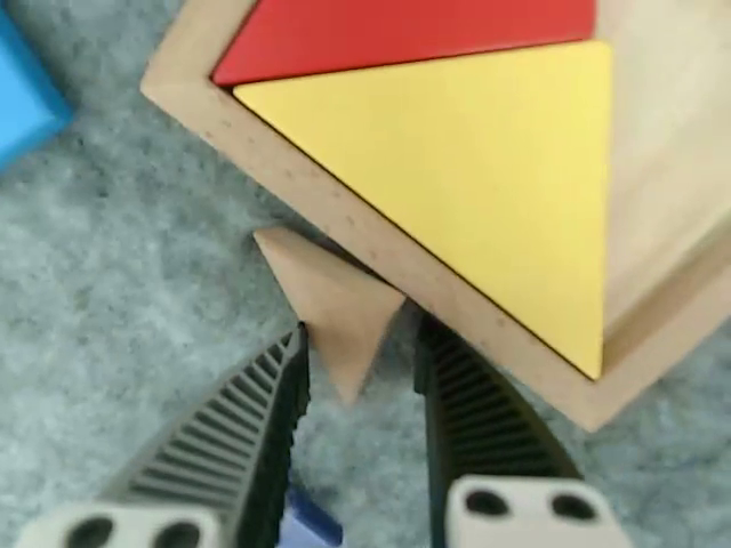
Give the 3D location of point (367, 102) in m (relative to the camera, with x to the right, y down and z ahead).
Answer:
(0.001, -0.034, 0.100)

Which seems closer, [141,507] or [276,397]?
[141,507]

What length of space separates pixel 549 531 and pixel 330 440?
7.5 centimetres

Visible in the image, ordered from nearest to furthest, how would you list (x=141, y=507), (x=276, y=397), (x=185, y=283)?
(x=141, y=507) < (x=276, y=397) < (x=185, y=283)

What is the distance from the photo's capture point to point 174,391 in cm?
13.1

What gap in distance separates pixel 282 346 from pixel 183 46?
0.06 m

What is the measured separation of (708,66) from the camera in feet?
0.33

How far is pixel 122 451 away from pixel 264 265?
0.07 meters

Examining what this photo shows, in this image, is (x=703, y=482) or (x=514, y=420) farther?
(x=703, y=482)

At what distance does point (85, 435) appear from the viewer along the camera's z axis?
13.7cm

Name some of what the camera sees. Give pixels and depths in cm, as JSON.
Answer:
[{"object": "small wood-coloured triangle", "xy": [332, 297], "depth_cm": 11.4}]

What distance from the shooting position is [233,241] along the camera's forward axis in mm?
118

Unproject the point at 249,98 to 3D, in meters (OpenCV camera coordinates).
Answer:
(-0.022, -0.035, 0.100)

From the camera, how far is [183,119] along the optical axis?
0.334 ft

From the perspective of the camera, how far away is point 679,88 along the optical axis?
10.2 centimetres

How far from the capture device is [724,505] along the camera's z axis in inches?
5.43

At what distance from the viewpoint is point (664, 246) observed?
0.11 m

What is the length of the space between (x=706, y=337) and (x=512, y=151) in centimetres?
6.7
